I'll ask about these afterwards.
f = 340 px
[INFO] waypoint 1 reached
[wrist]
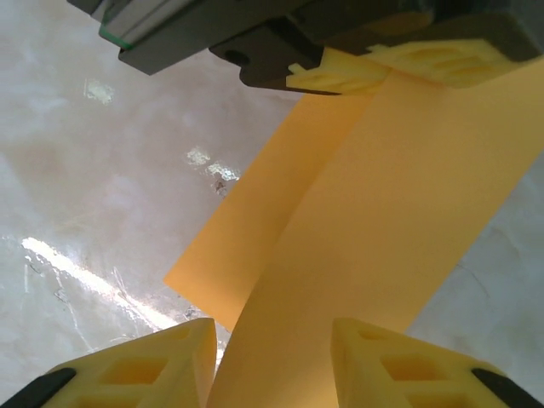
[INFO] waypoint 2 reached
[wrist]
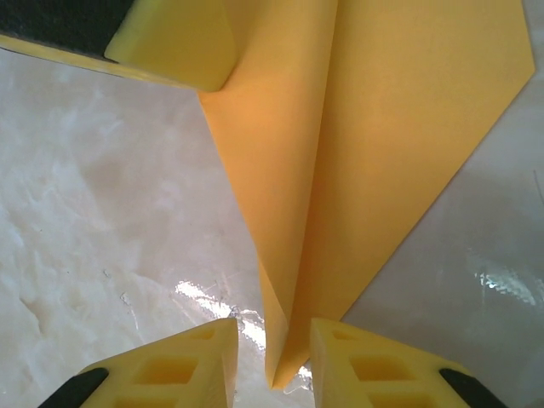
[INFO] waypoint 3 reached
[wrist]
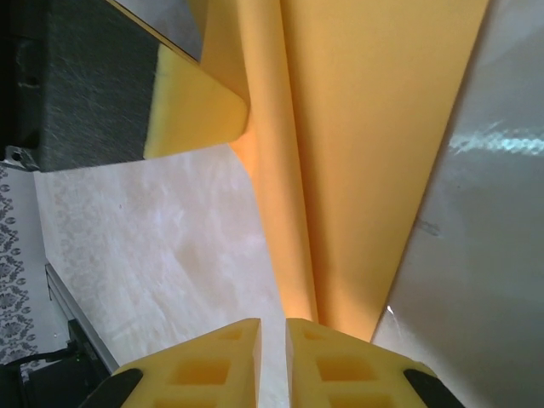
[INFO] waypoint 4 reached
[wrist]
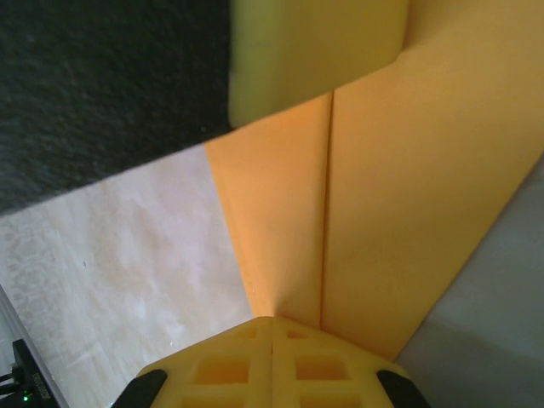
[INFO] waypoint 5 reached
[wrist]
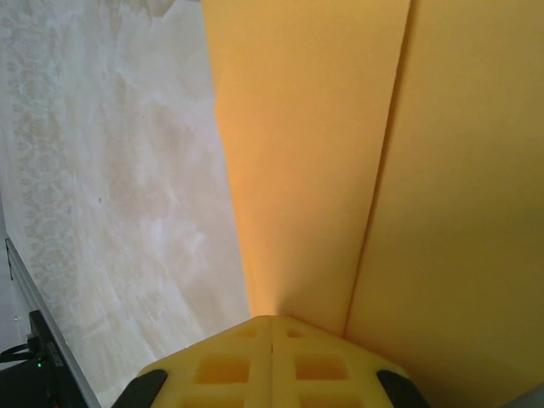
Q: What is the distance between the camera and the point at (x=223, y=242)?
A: The range from the camera to the point at (x=223, y=242) is 10.8 cm.
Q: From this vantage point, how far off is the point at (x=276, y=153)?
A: Measured from the camera, the point at (x=276, y=153) is 8.4 cm away.
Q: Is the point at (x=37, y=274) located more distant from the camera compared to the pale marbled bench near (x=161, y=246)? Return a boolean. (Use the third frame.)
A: True
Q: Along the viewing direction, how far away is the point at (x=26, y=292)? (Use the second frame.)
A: The image puts the point at (x=26, y=292) at a depth of 17.3 cm.
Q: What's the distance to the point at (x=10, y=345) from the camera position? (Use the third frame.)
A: Looking through the camera, the point at (x=10, y=345) is about 61.4 cm away.
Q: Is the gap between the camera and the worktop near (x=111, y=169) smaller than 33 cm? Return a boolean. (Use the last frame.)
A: True
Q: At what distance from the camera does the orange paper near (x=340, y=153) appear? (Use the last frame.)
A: The image puts the orange paper near (x=340, y=153) at a depth of 7.2 cm.
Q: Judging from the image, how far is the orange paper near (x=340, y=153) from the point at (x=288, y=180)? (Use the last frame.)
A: The point at (x=288, y=180) lies at a distance from the orange paper near (x=340, y=153) of about 1.6 cm.
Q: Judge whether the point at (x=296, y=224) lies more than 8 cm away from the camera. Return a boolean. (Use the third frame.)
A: True
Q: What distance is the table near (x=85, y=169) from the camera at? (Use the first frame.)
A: The estimated depth of the table near (x=85, y=169) from the camera is 13.9 cm.
